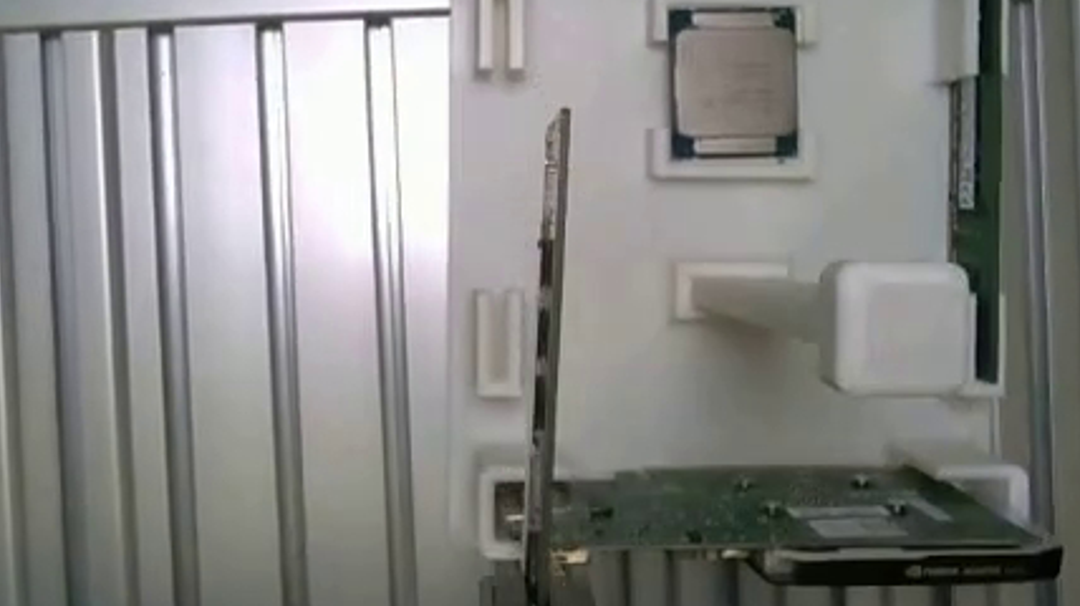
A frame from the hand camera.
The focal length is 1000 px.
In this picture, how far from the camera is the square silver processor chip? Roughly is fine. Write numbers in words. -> Three hundred forty-four millimetres
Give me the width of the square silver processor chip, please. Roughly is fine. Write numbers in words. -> Forty-three millimetres
